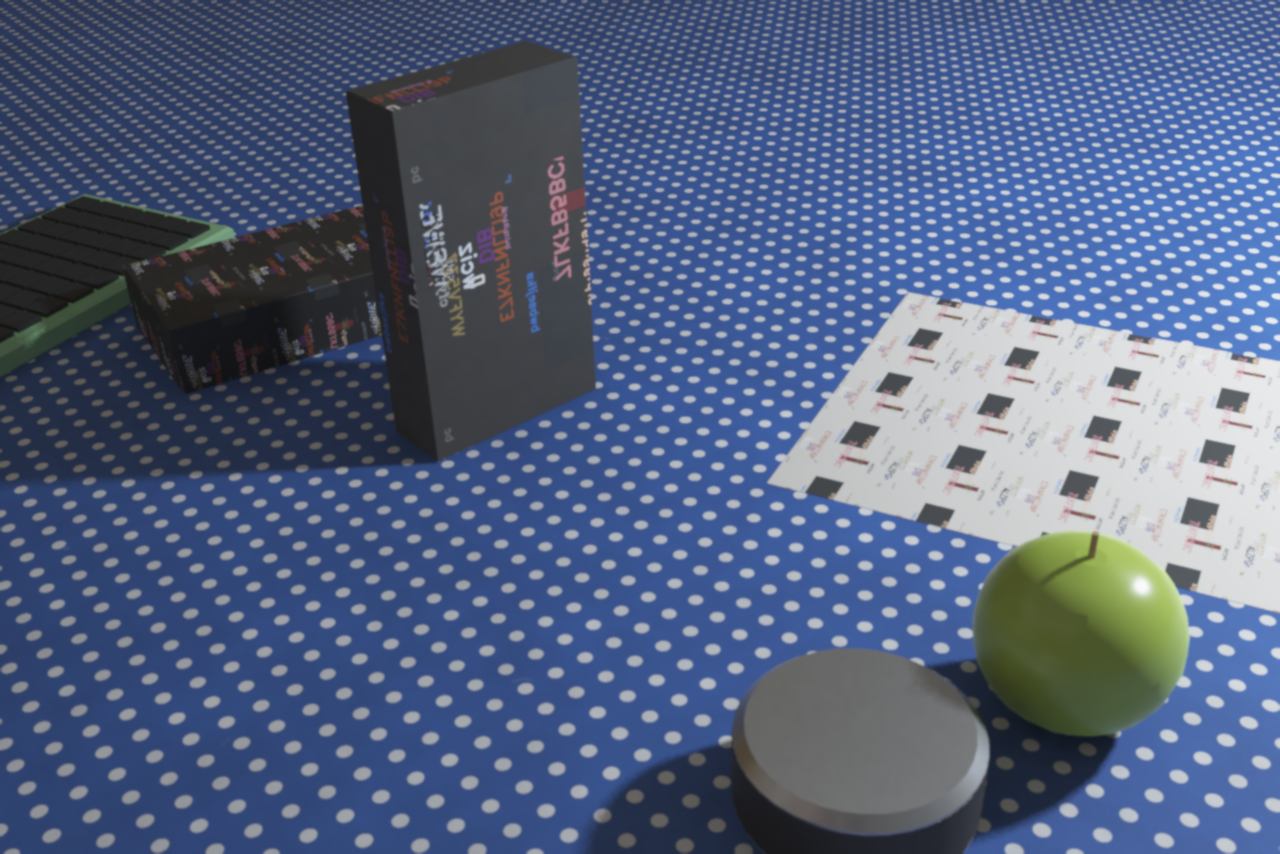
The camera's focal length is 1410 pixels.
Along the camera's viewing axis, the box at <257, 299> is 0.739 m out.
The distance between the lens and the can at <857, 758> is 0.456 m.
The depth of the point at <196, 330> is 0.722 m.
